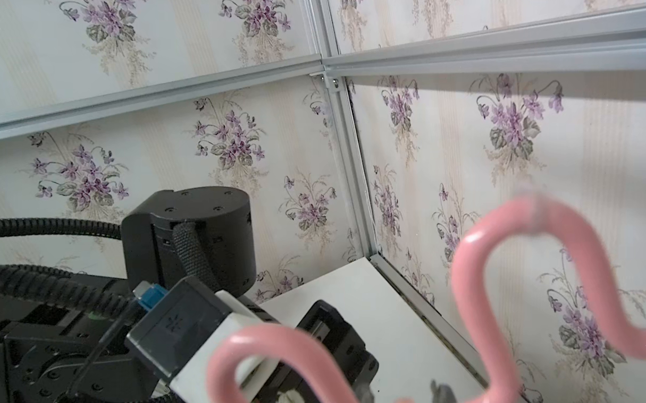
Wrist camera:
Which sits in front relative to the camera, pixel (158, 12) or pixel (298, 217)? Pixel (158, 12)
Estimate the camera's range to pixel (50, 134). 655 millimeters
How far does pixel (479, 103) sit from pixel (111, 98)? 554 millimeters
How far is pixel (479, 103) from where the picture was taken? 375 millimeters
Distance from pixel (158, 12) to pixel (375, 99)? 366 millimeters
